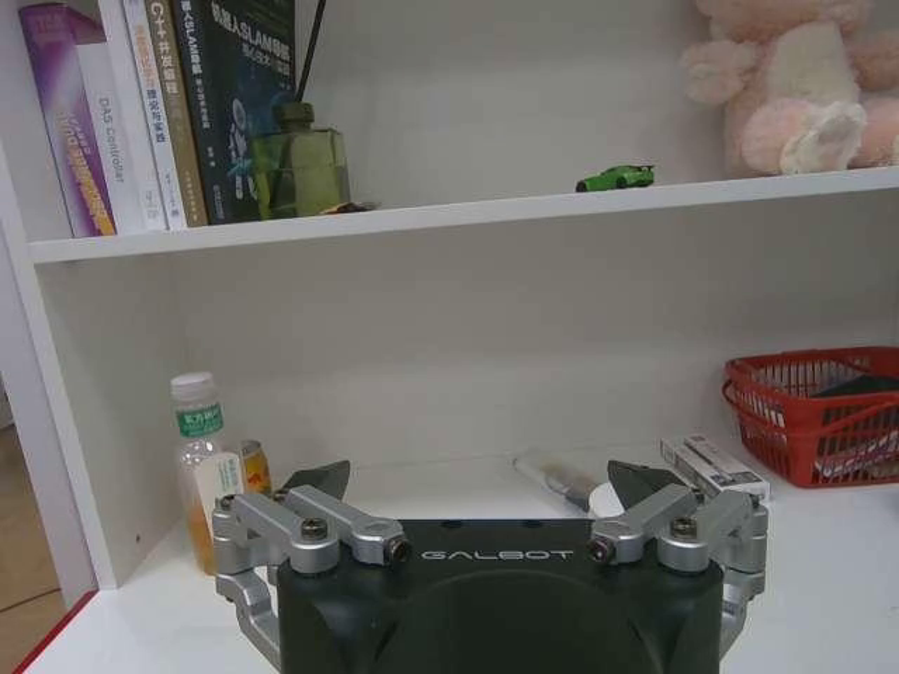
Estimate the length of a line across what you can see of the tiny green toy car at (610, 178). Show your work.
Actual size ~ 7.4 cm
Edges: (580, 181), (654, 174)
Apparent size = sqrt((654 - 580)**2 + (181 - 174)**2) = 74 px
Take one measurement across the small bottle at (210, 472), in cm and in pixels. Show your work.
Actual size ~ 5.9 cm
Edges: (178, 475), (241, 470)
Apparent size = sqrt((241 - 178)**2 + (475 - 470)**2) = 63 px
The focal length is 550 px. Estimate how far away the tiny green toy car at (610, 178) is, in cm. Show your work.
Distance from the camera = focal length * actual size / apparent size = 550 * 7.4 / 74 = 55.0 cm
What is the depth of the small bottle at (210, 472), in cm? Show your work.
Distance from the camera = focal length * actual size / apparent size = 550 * 5.9 / 63 = 51.5 cm
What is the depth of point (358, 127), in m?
0.680
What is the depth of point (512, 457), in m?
0.772
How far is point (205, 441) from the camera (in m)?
0.545
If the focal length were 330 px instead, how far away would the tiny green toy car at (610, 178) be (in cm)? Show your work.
Distance from the camera = focal length * actual size / apparent size = 330 * 7.4 / 74 = 33.0 cm
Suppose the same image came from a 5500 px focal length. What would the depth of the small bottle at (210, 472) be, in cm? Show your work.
Distance from the camera = focal length * actual size / apparent size = 5500 * 5.9 / 63 = 515.1 cm
